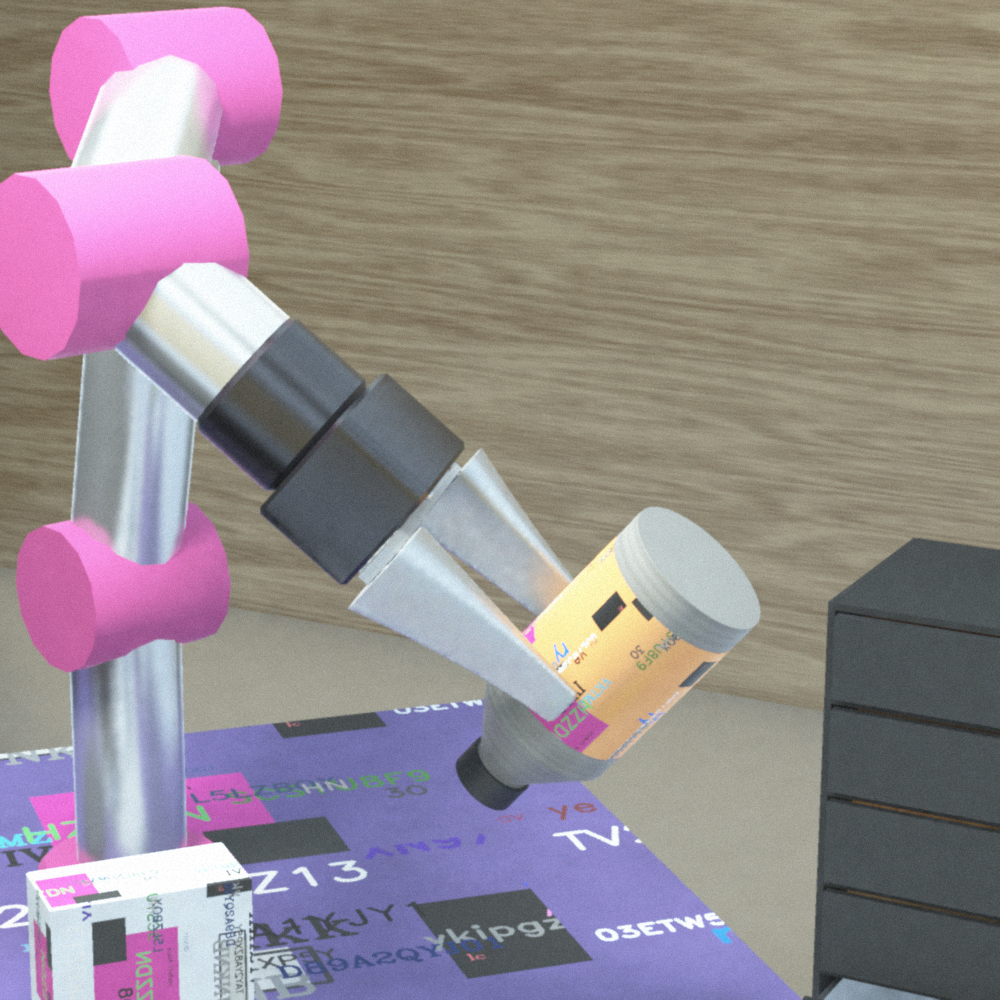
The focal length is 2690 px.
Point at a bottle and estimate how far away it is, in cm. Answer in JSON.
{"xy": [615, 656], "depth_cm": 107.5}
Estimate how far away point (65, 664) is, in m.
1.357
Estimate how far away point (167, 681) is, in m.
1.377
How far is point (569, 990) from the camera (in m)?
1.350
